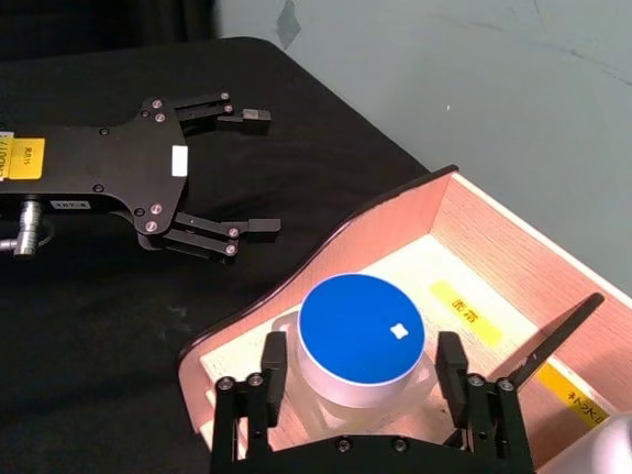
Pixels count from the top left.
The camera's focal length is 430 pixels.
Is the blue lid at (358, 327)'s width under 0.92 inches?
A) No
B) Yes
A
